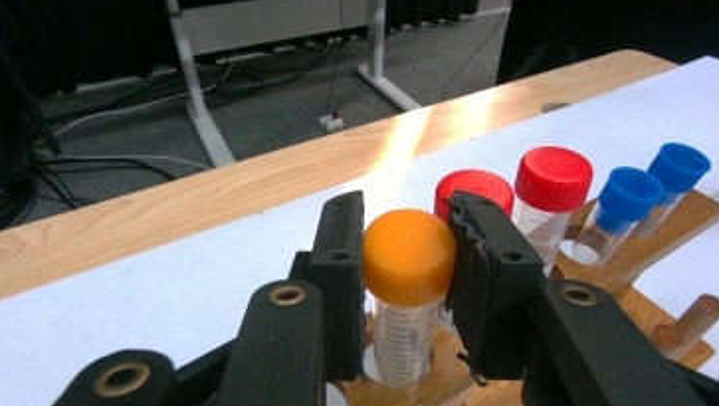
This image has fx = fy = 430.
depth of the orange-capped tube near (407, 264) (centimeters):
8.5
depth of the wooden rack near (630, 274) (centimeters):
16.0
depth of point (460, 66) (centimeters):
203.4
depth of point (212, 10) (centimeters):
144.7
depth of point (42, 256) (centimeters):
30.0
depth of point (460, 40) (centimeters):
229.7
